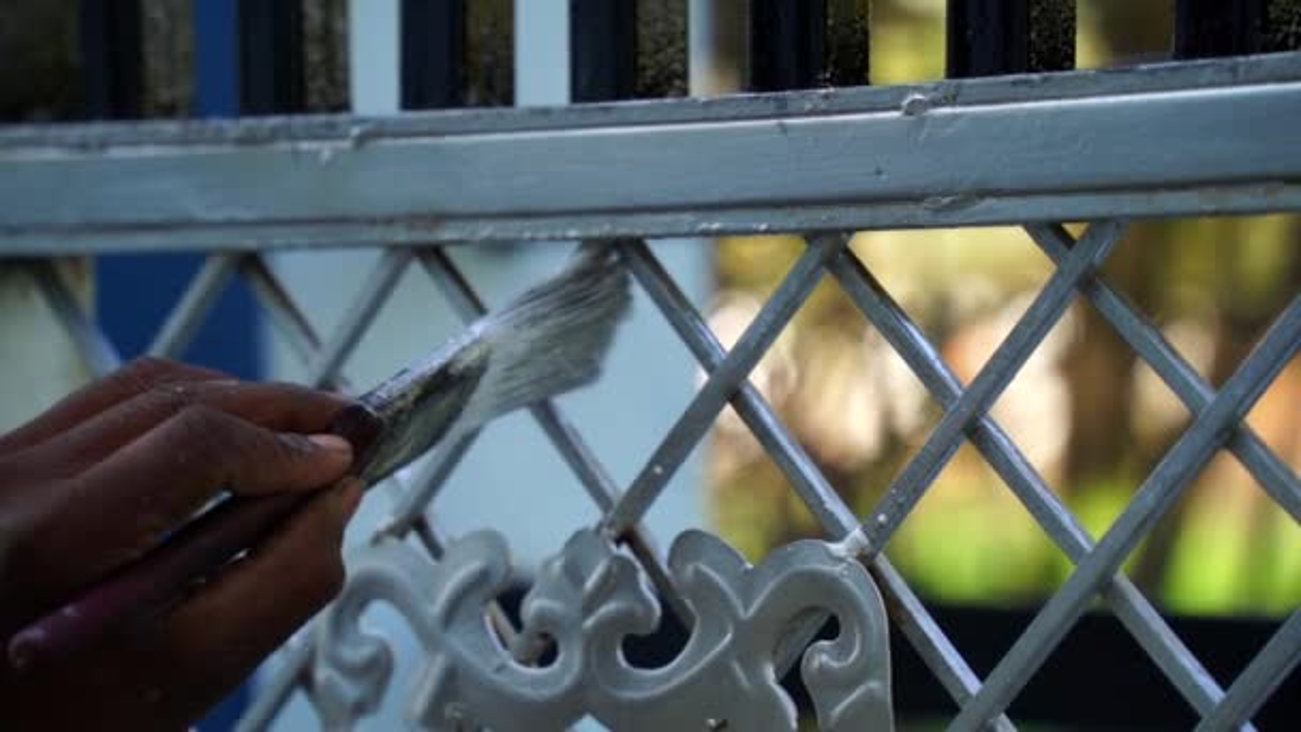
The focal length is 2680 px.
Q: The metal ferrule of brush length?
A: About 0.045m.
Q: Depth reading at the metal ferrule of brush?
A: Maybe 0.687m.
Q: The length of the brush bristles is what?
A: I'd say 0.064m.
